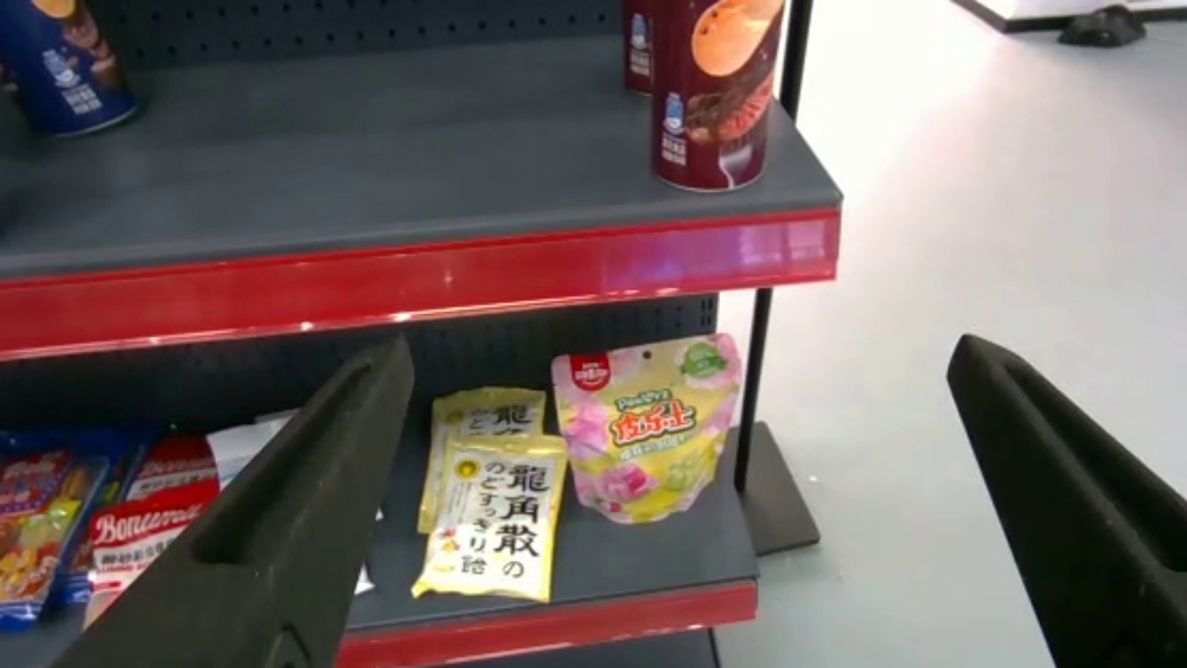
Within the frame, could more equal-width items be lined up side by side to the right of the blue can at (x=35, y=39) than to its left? yes
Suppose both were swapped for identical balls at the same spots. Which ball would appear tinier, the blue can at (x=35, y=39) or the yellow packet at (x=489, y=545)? the yellow packet
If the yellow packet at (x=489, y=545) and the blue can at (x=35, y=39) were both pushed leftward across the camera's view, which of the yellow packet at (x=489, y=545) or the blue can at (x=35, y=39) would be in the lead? the blue can
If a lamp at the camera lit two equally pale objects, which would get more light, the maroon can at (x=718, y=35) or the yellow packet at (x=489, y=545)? the maroon can
